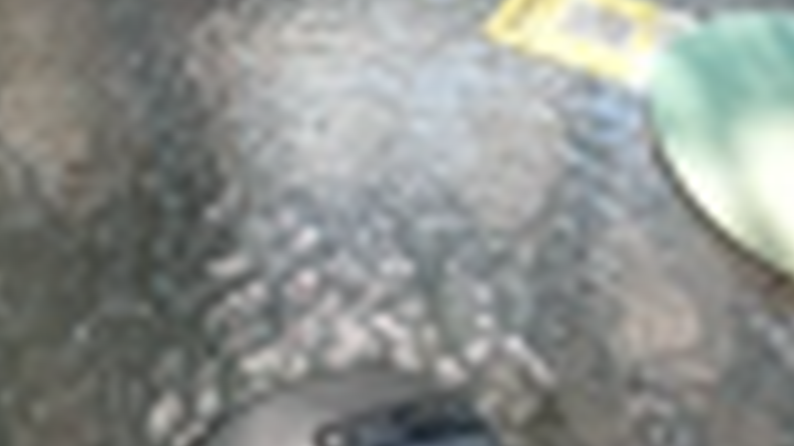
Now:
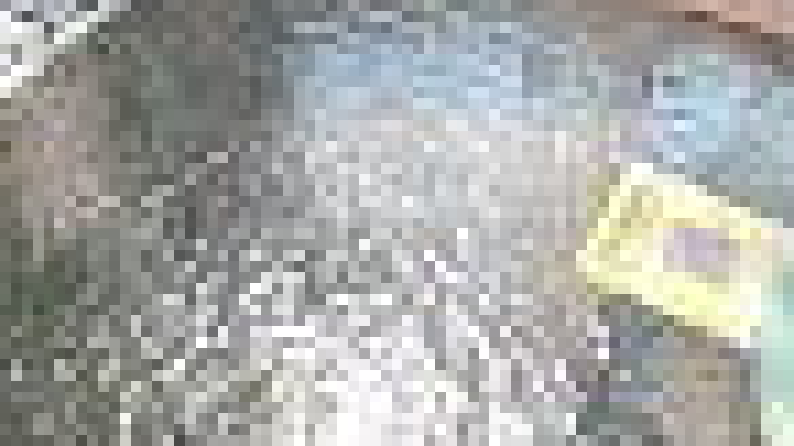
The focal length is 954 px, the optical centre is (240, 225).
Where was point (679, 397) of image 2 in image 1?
[581, 120]
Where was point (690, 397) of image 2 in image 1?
[591, 121]
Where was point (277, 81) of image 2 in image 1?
out of view
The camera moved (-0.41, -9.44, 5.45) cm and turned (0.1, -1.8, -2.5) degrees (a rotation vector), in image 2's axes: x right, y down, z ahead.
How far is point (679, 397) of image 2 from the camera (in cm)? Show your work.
Same point in image 1: (581, 120)
Lens distortion: too large to triangulate
Estimated depth: about 30.3 cm
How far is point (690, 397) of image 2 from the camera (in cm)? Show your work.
Same point in image 1: (591, 121)
Lens distortion: too large to triangulate
Estimated depth: about 30.3 cm
